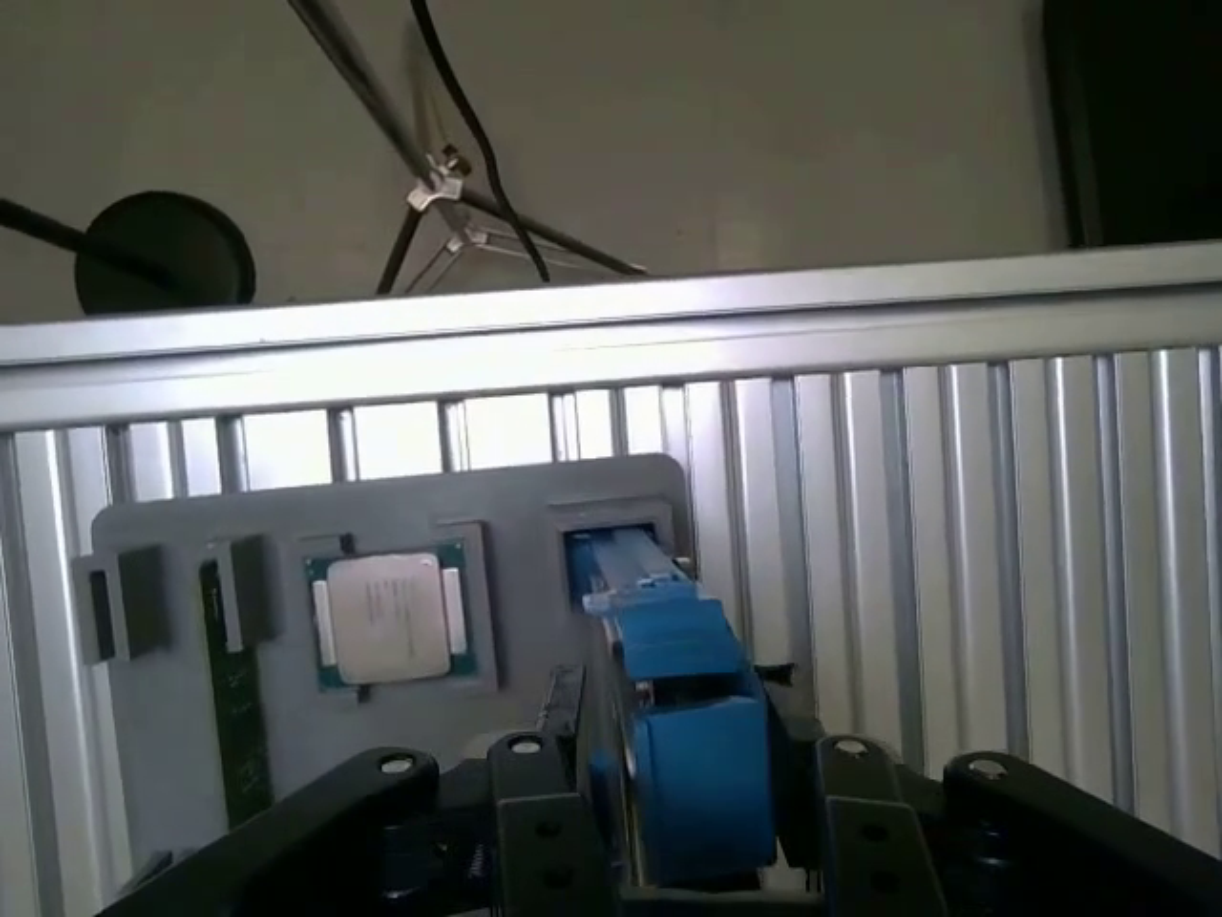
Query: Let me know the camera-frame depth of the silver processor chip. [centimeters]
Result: 25.0
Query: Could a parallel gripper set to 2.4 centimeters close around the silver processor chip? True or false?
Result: False.
